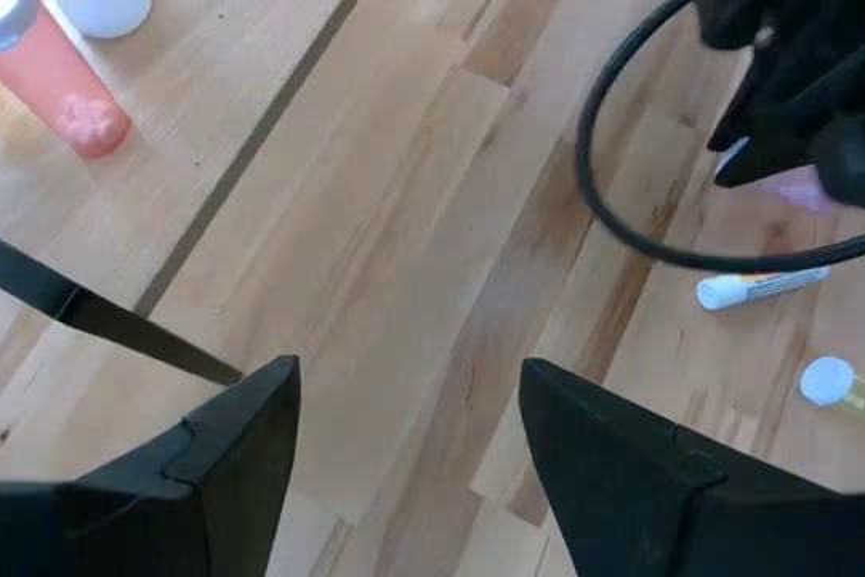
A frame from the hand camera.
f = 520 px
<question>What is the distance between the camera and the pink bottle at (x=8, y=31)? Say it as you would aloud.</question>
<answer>One hundred twenty-eight millimetres.</answer>
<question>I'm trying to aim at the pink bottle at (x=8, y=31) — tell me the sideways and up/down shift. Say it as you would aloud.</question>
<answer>One hundred one millimetres to the left, seventy-three millimetres up.</answer>
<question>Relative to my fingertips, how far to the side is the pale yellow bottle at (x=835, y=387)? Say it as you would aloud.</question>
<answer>Two hundred forty-six millimetres to the right.</answer>
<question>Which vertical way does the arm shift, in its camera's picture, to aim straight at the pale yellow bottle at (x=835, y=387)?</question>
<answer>Down.</answer>
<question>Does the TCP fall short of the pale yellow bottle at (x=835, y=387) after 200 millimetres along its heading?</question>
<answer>No.</answer>
